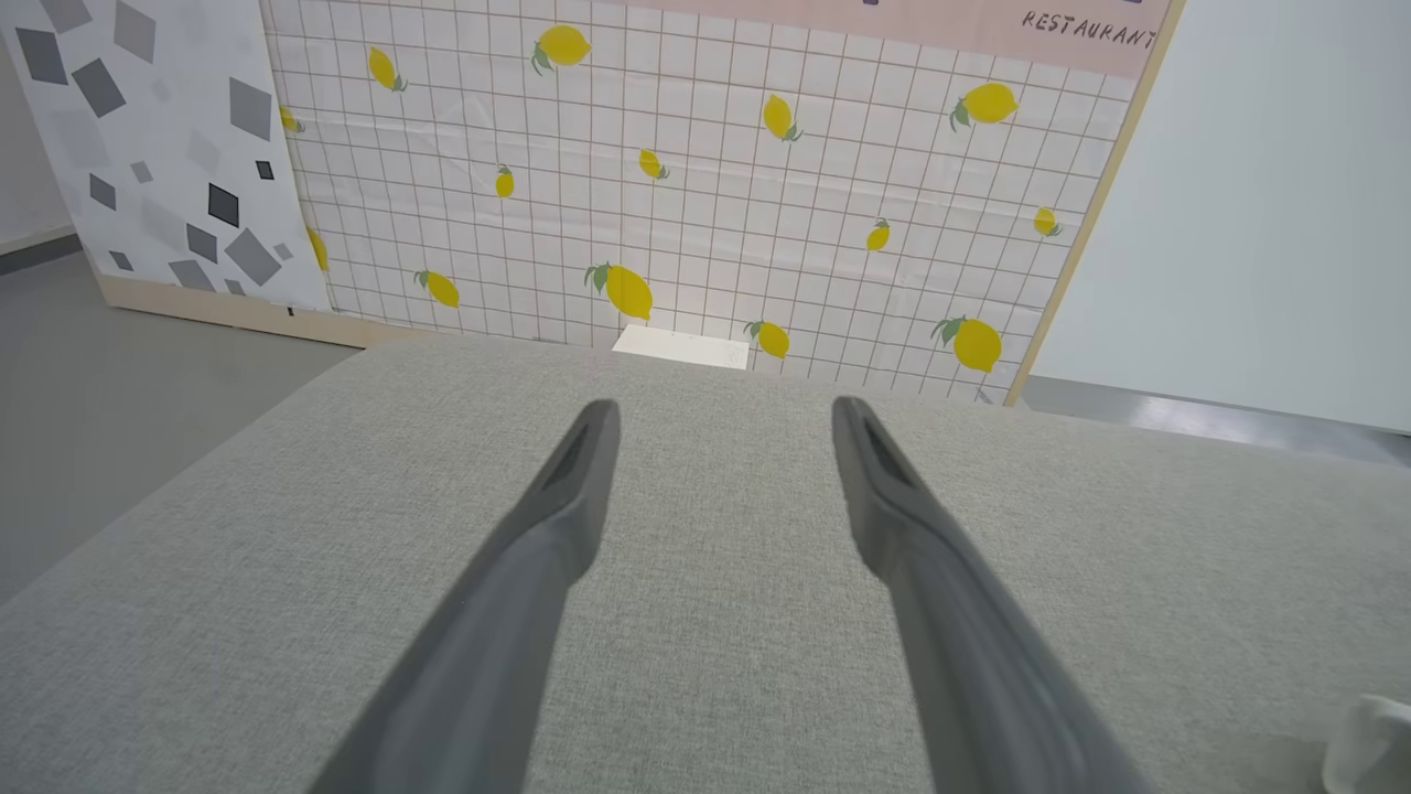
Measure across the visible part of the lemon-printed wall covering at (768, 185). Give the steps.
Actual span ≈ 116.8 cm
Edges: (301, 124), (1079, 226)
Span in the image = √((1079 − 301)² + (226 − 124)²) = 785 px
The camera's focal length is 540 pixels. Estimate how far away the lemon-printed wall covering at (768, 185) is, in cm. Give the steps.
Depth = focal length × actual span / span in the image = 540 × 116.8 / 785 = 80.3 cm
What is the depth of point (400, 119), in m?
0.802
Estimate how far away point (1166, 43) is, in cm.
63.8
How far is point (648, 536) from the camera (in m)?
0.257
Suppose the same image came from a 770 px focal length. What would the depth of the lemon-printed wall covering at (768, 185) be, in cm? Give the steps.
Depth = focal length × actual span / span in the image = 770 × 116.8 / 785 = 114.6 cm
